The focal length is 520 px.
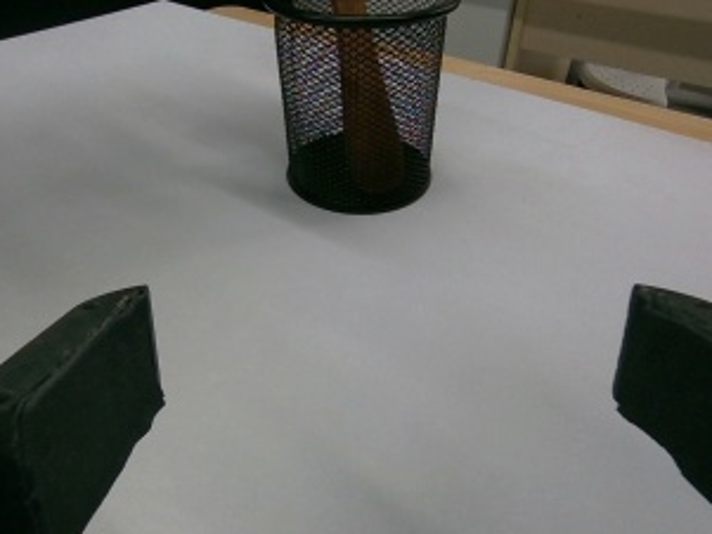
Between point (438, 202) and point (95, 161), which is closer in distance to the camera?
point (438, 202)

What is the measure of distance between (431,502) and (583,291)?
0.12 m

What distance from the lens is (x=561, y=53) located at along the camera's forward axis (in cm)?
137.2

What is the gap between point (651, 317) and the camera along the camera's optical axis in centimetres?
8.4

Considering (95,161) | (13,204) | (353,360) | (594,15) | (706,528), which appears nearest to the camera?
(706,528)

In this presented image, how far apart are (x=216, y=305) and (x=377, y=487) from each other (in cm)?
10.4

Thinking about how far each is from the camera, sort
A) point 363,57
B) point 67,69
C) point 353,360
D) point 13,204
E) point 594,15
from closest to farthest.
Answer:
point 353,360 → point 363,57 → point 13,204 → point 67,69 → point 594,15

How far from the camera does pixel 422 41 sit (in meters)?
0.23

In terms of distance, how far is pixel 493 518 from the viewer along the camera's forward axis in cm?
15.3

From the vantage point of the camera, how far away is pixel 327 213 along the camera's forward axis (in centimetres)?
27.3

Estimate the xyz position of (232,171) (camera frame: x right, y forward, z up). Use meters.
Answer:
(-0.074, 0.306, 0.057)

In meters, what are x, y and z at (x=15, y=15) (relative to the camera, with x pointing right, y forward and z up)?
(-0.618, 0.913, 0.457)

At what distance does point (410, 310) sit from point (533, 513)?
9.1 cm

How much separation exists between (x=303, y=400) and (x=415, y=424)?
40 mm

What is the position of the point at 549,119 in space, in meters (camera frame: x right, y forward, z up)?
(0.136, 0.366, 0.104)

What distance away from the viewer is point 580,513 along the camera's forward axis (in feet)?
0.51

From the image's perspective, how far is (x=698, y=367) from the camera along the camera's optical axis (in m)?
0.08

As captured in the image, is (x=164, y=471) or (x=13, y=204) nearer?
(x=164, y=471)

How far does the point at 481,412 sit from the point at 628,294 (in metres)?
0.10

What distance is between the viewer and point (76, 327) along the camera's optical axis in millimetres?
73

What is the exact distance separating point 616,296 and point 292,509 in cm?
16.4

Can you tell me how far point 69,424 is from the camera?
0.07 metres
